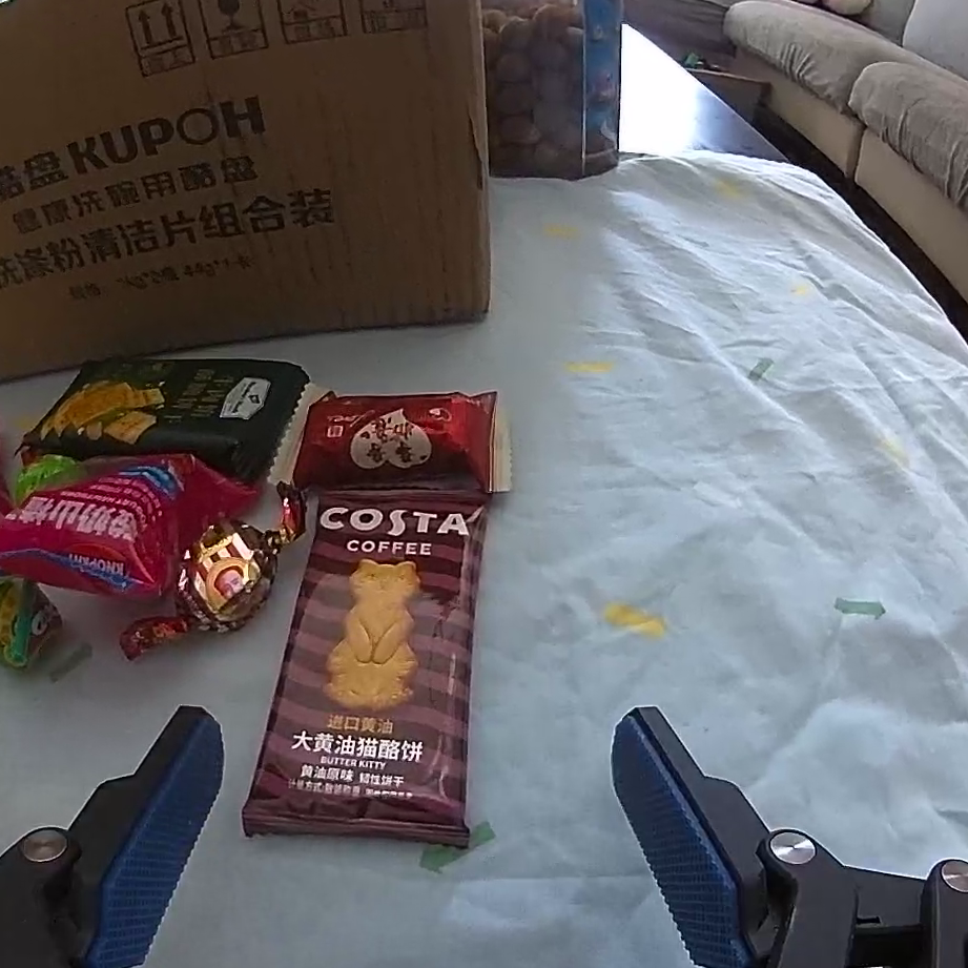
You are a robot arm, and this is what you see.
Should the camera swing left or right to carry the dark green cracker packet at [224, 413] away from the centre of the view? right
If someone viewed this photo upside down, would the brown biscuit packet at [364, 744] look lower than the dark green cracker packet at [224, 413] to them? no
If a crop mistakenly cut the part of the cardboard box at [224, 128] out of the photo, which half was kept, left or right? right
